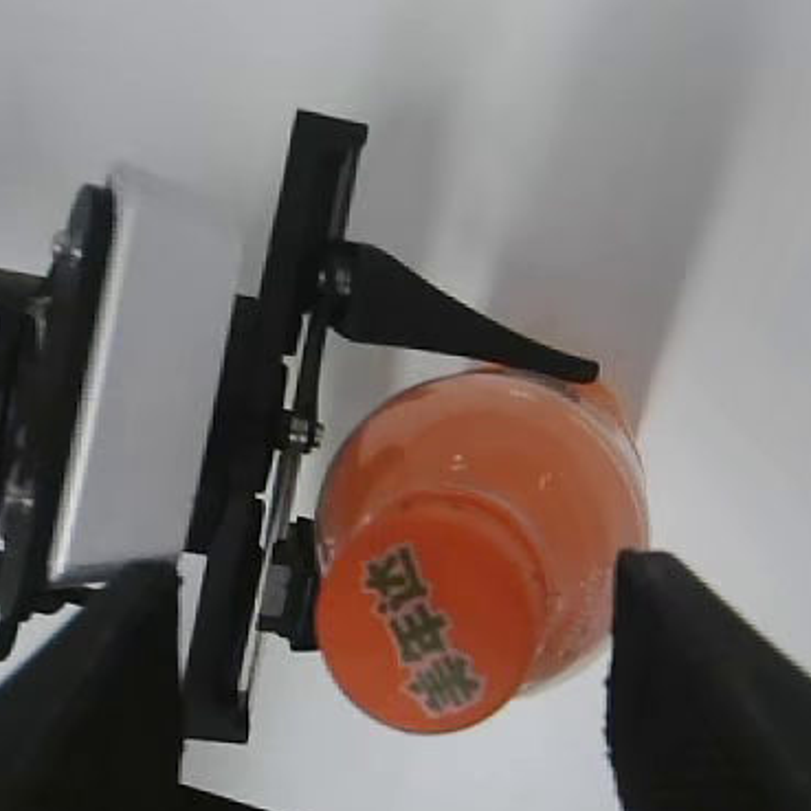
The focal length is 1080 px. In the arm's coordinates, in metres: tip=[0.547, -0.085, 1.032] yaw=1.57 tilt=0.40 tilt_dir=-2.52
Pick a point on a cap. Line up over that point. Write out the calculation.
Cap: at (427, 627)
Where the gripper would land: (431, 594)
Offset right in the image ≈ 0.000 m
Offset up in the image ≈ -0.004 m
Image right, in the arm's axes = (cos(yaw), sin(yaw)) = (cos(1.57), sin(1.57)) = (0.001, 1.000)
Image up, in the arm's axes = (-sin(yaw), cos(yaw)) = (-1.000, 0.001)
Move = offset right · image right + offset up · image up = 0.000 · (0.001, 1.000) + (-0.004) · (-1.000, 0.001) = (0.004, 0.000) m
Target = tip + move = (0.547, -0.085) + (0.004, 0.000) = (0.551, -0.085) m
Distance to move = √(0.004² + 0.000²) = 0.004 m
Lined up before moving (within 0.02 m)? 0.004 < 0.02, so yes
